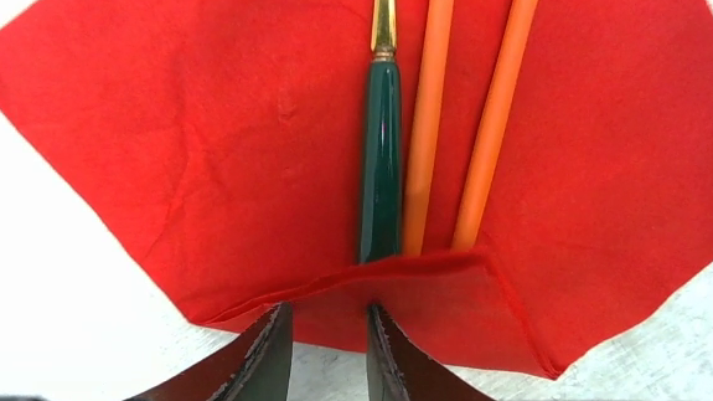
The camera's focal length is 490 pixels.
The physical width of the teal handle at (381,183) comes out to 1.2 cm.
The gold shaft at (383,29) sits 14.6 cm from the camera.
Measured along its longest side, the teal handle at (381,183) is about 6.0 cm.
